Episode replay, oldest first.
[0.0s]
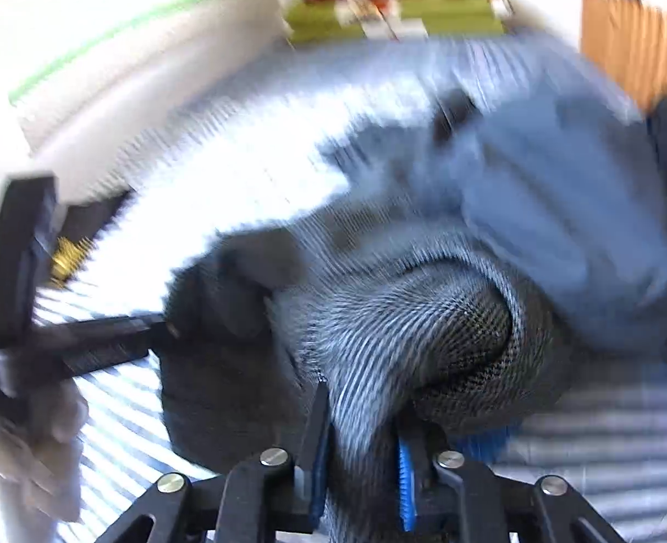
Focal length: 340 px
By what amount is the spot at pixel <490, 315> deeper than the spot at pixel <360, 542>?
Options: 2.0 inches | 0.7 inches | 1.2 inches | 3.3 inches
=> 1.2 inches
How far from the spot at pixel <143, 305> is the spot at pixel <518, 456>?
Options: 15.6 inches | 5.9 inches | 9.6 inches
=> 15.6 inches
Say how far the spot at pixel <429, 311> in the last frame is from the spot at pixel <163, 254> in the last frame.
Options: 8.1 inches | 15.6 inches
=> 15.6 inches
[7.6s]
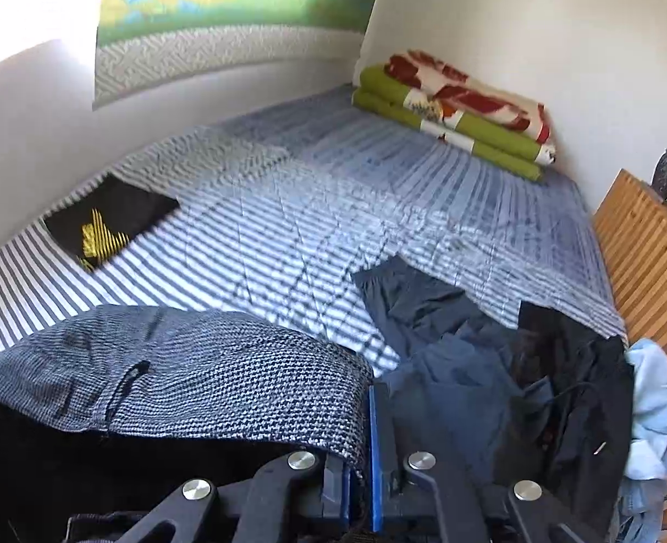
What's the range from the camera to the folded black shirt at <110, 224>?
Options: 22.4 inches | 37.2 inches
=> 22.4 inches
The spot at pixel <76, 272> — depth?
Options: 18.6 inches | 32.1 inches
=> 18.6 inches
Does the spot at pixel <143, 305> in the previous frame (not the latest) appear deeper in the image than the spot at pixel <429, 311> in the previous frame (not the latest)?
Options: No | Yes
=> Yes
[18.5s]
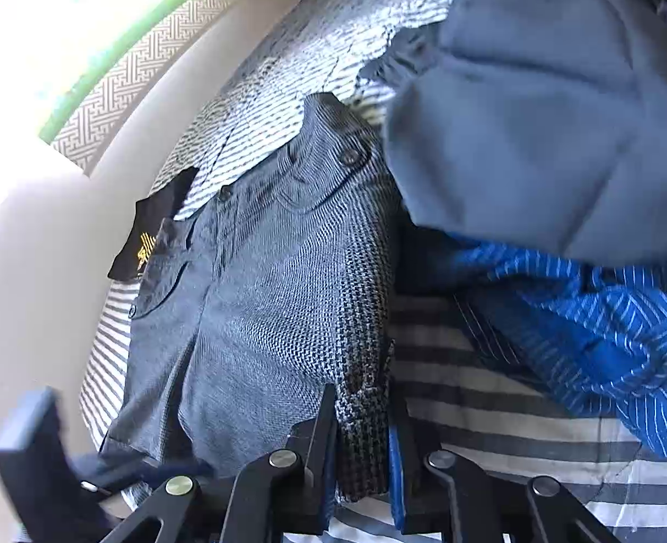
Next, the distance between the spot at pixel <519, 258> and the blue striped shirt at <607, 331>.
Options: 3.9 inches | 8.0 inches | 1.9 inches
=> 1.9 inches
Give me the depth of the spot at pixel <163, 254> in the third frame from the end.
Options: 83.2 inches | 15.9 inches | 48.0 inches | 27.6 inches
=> 15.9 inches
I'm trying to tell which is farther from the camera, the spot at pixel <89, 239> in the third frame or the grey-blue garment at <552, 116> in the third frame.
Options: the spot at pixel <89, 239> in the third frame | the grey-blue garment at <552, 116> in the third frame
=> the spot at pixel <89, 239> in the third frame
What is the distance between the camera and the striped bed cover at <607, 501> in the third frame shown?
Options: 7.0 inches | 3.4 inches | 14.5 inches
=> 3.4 inches
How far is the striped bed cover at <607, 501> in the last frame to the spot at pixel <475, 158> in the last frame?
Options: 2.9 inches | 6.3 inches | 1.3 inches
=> 6.3 inches
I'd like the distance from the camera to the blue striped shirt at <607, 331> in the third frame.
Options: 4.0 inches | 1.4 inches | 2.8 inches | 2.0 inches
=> 4.0 inches
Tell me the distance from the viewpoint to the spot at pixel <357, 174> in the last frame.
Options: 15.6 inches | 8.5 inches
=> 8.5 inches
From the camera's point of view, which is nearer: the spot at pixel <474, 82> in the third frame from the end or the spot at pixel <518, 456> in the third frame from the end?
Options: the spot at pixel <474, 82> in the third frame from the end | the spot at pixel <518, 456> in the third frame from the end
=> the spot at pixel <518, 456> in the third frame from the end
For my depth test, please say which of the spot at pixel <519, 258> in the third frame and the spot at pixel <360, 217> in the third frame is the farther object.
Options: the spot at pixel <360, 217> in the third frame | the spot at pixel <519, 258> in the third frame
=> the spot at pixel <360, 217> in the third frame
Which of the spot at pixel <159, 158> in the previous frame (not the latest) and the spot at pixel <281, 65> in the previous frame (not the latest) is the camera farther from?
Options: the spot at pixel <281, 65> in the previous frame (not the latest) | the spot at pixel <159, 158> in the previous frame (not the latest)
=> the spot at pixel <281, 65> in the previous frame (not the latest)
